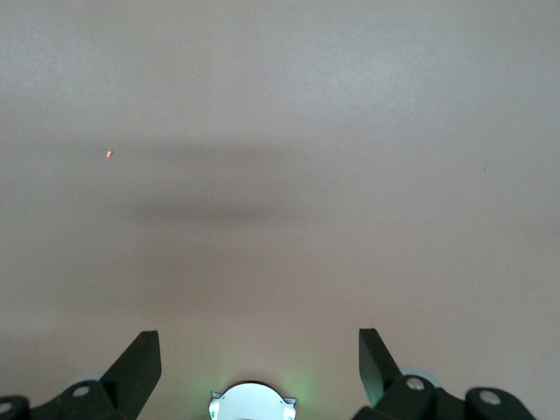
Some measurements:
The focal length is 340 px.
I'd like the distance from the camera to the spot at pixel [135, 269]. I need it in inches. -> about 25.9 inches
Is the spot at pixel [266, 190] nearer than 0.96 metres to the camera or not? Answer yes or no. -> yes
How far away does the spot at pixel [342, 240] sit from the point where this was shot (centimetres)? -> about 62.1 centimetres
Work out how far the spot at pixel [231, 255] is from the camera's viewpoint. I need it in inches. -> about 25.1 inches
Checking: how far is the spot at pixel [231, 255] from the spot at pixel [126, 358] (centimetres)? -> about 51.6 centimetres
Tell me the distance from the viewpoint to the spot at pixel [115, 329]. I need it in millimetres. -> about 701 millimetres
